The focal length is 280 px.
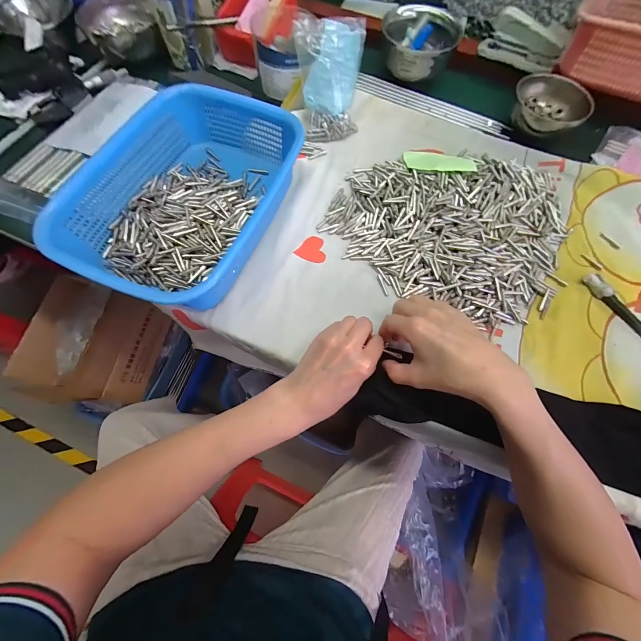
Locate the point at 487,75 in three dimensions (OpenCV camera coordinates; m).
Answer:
(0.295, -0.433, 0.496)

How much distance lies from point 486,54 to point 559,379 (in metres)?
0.539

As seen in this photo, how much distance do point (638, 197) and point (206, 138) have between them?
608mm

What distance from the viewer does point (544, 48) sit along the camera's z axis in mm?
438

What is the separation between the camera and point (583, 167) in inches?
15.90

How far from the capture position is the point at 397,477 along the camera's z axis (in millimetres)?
512

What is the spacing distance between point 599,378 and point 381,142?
0.413 meters

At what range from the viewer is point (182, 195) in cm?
36.1

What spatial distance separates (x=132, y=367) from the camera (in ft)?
2.439

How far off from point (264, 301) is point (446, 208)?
26.8 cm

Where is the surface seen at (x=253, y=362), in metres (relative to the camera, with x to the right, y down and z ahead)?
(-0.105, 0.066, 0.440)

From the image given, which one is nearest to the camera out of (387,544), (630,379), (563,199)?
(630,379)

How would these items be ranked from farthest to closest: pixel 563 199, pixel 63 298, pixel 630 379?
pixel 63 298
pixel 563 199
pixel 630 379

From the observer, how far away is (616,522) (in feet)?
0.746

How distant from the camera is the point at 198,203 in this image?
35.8 cm

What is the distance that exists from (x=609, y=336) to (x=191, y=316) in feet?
1.584

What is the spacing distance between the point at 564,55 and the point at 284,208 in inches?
19.02

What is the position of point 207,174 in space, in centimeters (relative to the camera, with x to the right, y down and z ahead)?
(-15.7, -20.3, 39.1)

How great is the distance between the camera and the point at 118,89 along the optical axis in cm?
44.3

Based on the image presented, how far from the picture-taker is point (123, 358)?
2.355 feet

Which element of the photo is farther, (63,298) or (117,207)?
(63,298)

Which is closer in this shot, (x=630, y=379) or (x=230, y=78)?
(x=630, y=379)
